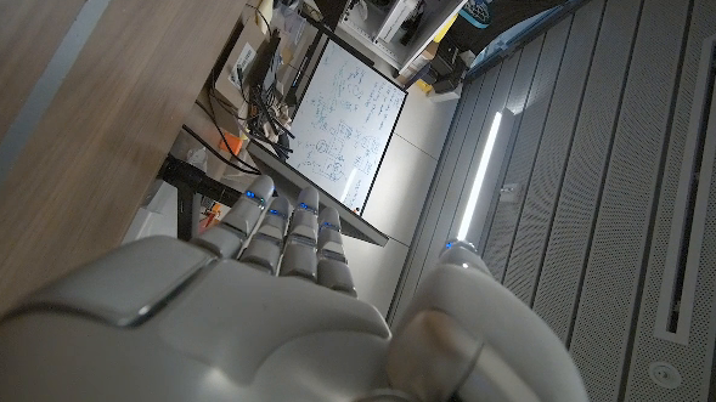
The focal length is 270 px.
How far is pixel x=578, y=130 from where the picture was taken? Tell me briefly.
It's about 1.60 m away.
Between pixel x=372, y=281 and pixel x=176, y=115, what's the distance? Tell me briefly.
About 2.24 m, straight-line.
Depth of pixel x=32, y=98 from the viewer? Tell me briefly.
The depth is 0.19 m.
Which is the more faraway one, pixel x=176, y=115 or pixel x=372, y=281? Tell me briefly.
pixel x=372, y=281
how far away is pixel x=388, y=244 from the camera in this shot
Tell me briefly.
2.53 m, roughly.
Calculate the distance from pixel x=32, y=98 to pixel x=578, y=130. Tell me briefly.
My estimate is 2.08 m.
